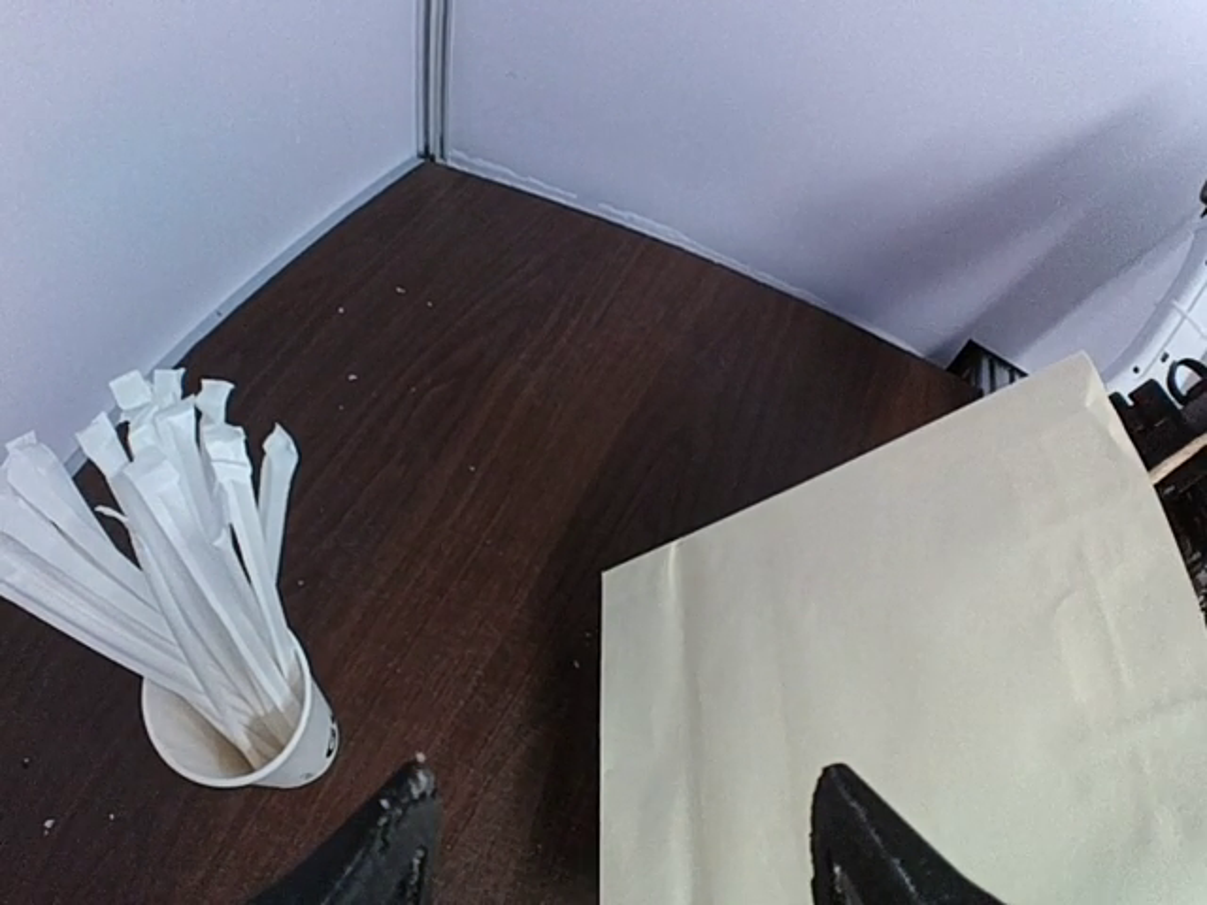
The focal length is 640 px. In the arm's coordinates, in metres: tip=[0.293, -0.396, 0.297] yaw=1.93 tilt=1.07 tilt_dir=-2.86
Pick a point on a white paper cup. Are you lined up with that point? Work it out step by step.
White paper cup: pixel (191, 745)
Spot straight below the gripper: (552, 855)
Offset right in the picture ≈ -0.180 m
Offset up in the picture ≈ 0.022 m
Picture right, in the arm's axes = (cos(yaw), sin(yaw)) = (cos(1.93), sin(1.93)) = (-0.352, 0.936)
Picture up, in the arm's axes = (-sin(yaw), cos(yaw)) = (-0.936, -0.352)
Move = offset right * picture right + offset up * picture up = -0.180 * (-0.352, 0.936) + 0.022 * (-0.936, -0.352) = (0.043, -0.176) m
New position = tip + move = (0.293, -0.396) + (0.043, -0.176) = (0.336, -0.572) m
Length of the move = sqrt(0.043^2 + (-0.176)^2) = 0.181 m
Lined up (within 0.02 m)? 0.181 >= 0.02, so no
